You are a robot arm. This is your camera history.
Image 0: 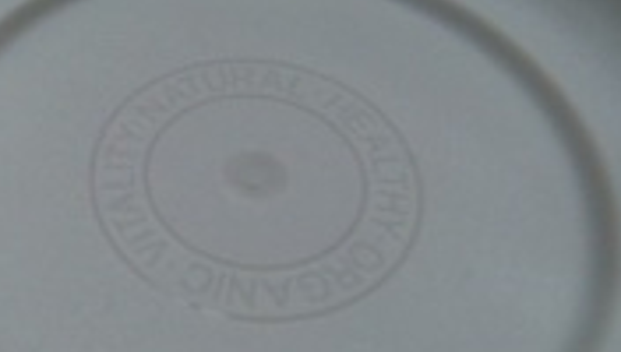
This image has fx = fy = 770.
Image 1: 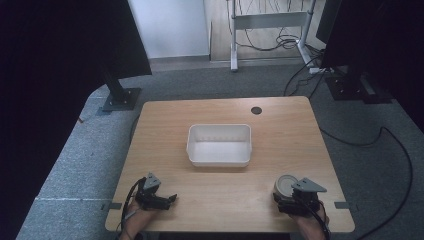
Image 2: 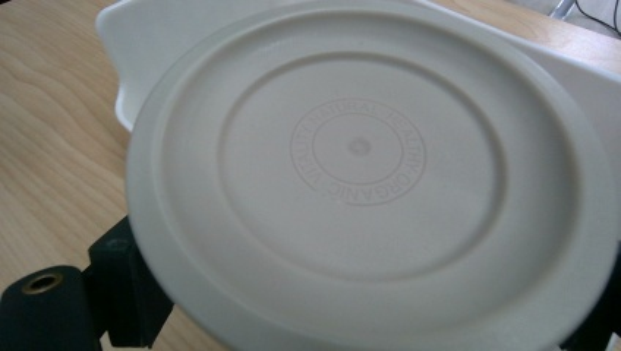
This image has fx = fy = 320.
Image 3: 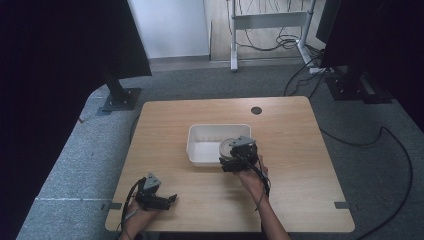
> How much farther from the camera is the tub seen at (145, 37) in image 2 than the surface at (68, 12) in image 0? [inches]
3.4 inches
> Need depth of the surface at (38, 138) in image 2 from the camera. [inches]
approx. 9.1 inches
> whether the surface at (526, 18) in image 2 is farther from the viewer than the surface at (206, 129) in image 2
yes
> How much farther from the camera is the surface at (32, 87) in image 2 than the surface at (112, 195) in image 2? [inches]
approx. 2.2 inches
